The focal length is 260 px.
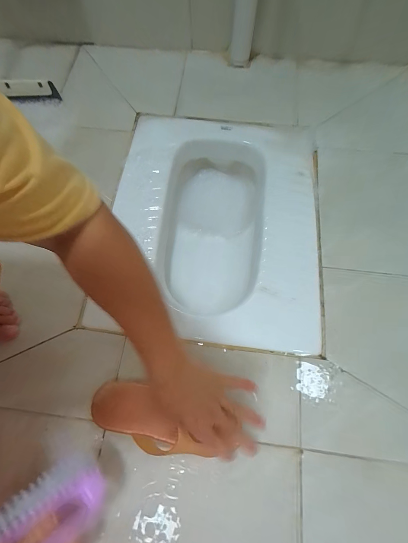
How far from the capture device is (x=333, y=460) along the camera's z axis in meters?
0.384

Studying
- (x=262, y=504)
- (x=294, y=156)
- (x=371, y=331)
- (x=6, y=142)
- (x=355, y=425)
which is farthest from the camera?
(x=294, y=156)

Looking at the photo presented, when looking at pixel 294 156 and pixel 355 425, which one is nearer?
pixel 355 425

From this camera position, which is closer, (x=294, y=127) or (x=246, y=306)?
(x=246, y=306)

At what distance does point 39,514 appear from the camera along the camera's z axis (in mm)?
277

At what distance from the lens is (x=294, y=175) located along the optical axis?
59.6 centimetres

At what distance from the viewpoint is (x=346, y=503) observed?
0.363m

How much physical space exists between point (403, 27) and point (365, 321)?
2.434 ft

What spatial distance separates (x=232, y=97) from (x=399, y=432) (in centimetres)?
92.9

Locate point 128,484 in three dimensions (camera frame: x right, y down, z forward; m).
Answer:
(-0.110, 0.310, 0.373)

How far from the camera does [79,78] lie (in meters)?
0.668

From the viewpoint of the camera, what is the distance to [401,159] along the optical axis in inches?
22.51

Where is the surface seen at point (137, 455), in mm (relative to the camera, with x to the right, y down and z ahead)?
(-101, 279, 390)

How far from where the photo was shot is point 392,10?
572 millimetres

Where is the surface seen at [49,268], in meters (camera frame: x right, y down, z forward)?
(-0.297, -0.005, 0.493)

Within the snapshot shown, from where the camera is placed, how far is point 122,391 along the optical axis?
0.407 m

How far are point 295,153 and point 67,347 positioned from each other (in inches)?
25.50

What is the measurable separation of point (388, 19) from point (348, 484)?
93.6cm

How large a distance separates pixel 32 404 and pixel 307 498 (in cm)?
43.9

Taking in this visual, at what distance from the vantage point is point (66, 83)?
2.155 feet

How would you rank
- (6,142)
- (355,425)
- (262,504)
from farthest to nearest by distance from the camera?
(355,425), (262,504), (6,142)

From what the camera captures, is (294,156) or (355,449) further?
(294,156)

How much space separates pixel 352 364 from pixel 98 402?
0.442 meters
